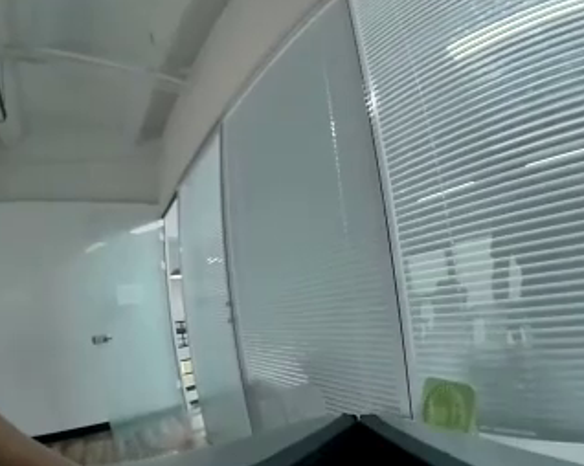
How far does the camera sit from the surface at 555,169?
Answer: Somewhere near 359 millimeters.
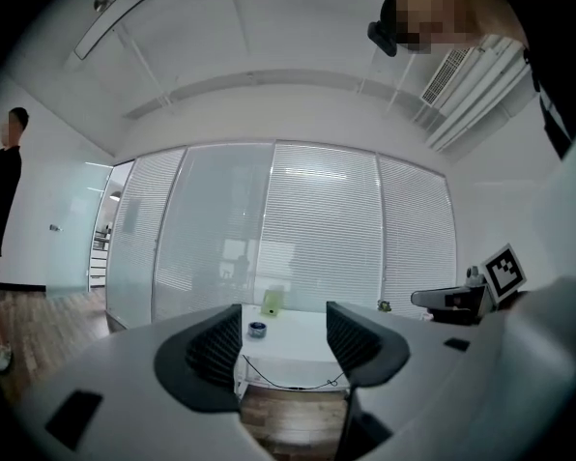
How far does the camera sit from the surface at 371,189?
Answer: Somewhere near 1143 millimeters.
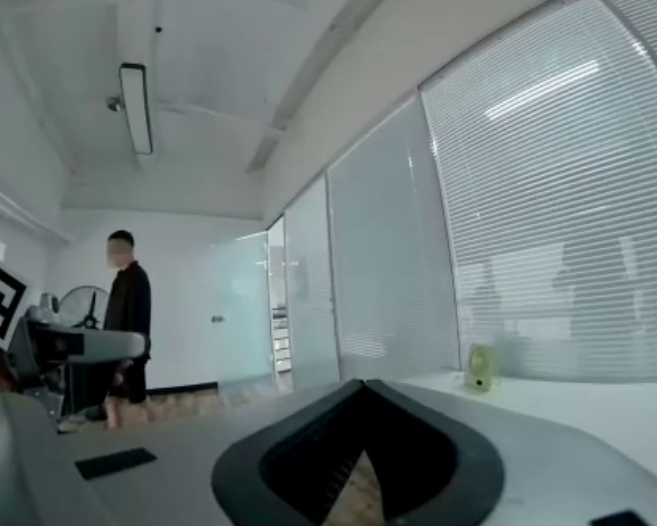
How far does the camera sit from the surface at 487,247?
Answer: Somewhere near 790 millimeters.
